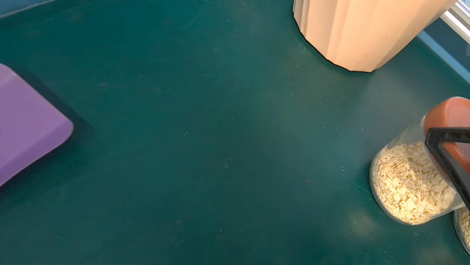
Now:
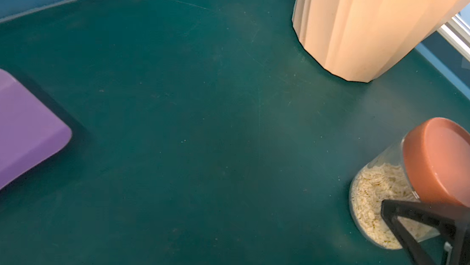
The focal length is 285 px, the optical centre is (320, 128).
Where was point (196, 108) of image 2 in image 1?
[197, 100]
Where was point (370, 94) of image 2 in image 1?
[373, 84]
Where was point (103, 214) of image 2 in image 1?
[107, 207]
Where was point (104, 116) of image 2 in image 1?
[105, 109]
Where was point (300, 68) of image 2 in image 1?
[301, 58]
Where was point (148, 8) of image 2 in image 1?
[148, 1]
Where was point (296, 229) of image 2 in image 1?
[300, 220]
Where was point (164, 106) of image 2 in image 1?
[165, 99]
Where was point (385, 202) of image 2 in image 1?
moved
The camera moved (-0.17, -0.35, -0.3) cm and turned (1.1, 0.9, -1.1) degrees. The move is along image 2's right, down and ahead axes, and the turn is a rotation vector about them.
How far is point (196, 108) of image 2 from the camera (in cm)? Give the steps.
Same point in image 1: (197, 100)
Lens distortion: small
Corrected for the turn = (197, 100) rotated by (-1.1, -0.9, 1.1) degrees = (192, 103)
Shift in y = 103 - 108 = -5 px, too small to triangulate
Estimated depth ≈ 25.7 cm
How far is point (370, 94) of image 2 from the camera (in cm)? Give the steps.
Same point in image 1: (373, 84)
Lens distortion: small
Corrected for the turn = (373, 84) rotated by (-1.1, -0.9, 1.1) degrees = (369, 91)
Shift in y = 91 - 94 = -3 px, too small to triangulate
Estimated depth ≈ 38.4 cm
